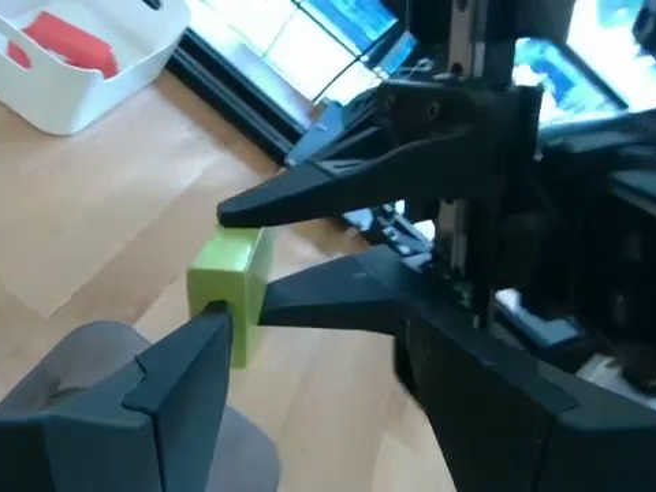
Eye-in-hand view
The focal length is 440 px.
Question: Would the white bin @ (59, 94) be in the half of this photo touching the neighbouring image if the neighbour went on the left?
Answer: Yes.

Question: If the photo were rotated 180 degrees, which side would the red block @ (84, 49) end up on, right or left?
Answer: Right.

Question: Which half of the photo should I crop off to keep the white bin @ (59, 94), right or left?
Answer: Right.

